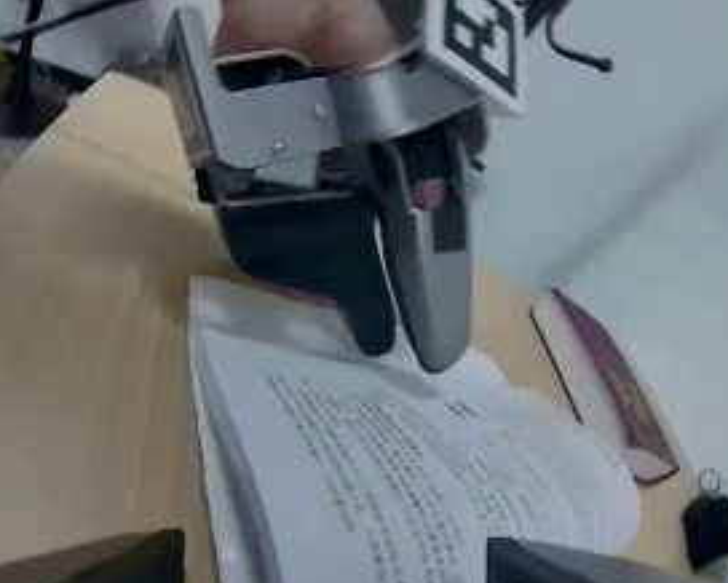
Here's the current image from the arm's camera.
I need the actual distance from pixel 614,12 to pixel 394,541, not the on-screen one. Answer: about 161.3cm
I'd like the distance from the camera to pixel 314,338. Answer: about 21.3cm
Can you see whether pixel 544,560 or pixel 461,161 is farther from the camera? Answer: pixel 461,161
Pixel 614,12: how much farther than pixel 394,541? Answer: about 99.2cm
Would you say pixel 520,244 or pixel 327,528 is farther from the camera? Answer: pixel 520,244
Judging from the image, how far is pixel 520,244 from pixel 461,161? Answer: about 108.1cm
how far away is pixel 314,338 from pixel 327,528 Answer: about 12.5cm
